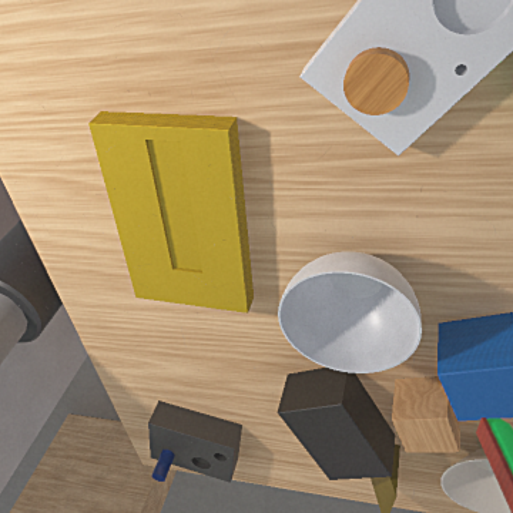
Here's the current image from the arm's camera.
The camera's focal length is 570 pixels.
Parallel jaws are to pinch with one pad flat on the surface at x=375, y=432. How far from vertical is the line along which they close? 90 deg
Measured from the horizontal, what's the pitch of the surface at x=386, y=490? 69 deg
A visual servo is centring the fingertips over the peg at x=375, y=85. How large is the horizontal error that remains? 0.038 metres
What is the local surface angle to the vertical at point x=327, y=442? 90 deg
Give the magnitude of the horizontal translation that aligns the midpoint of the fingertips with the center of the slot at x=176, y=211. 0.189 metres
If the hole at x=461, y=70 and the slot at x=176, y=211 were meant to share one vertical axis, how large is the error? 0.205 metres
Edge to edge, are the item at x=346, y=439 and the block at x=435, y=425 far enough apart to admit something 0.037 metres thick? no
